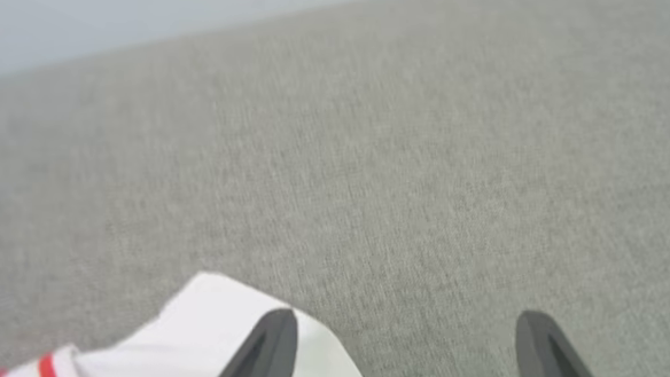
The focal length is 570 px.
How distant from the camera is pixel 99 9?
474 mm

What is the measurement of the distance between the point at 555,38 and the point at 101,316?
245 mm

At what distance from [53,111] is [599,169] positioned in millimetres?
244

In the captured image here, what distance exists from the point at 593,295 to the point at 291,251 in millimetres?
107

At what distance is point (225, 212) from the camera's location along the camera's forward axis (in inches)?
8.69

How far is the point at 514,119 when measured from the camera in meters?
0.247

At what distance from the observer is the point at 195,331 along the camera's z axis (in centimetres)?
16.3

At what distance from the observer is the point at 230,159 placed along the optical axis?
0.790 feet

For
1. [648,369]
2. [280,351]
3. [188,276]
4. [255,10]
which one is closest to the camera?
[280,351]

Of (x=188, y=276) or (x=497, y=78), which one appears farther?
(x=497, y=78)

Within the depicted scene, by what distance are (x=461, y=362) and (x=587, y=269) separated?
59 mm

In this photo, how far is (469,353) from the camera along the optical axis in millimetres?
174

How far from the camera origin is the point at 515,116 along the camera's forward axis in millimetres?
248

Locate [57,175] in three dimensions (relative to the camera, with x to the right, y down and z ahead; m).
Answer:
(-0.112, -0.005, 0.245)

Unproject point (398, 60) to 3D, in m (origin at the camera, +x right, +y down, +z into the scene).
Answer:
(0.032, -0.063, 0.282)

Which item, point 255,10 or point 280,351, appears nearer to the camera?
point 280,351

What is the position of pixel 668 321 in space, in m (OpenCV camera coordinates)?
(0.111, 0.044, 0.176)

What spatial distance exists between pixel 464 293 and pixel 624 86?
5.68 inches

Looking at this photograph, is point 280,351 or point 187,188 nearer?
point 280,351

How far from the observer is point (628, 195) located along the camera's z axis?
213mm

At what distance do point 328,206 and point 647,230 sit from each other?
12.1 cm

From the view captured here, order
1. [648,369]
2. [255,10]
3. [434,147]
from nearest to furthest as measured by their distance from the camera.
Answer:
[648,369] → [434,147] → [255,10]

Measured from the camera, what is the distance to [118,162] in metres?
0.246
